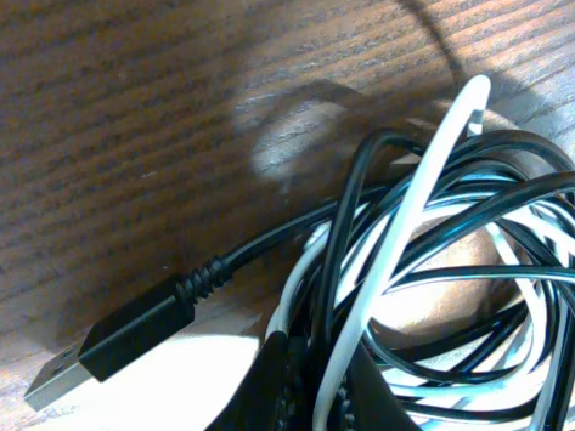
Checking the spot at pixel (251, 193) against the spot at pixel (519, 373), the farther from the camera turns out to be the spot at pixel (519, 373).
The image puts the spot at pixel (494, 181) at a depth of 9 cm.
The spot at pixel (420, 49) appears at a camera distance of 8 cm.
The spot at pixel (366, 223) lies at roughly 8 cm from the camera.
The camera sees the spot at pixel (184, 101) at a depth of 8 cm.
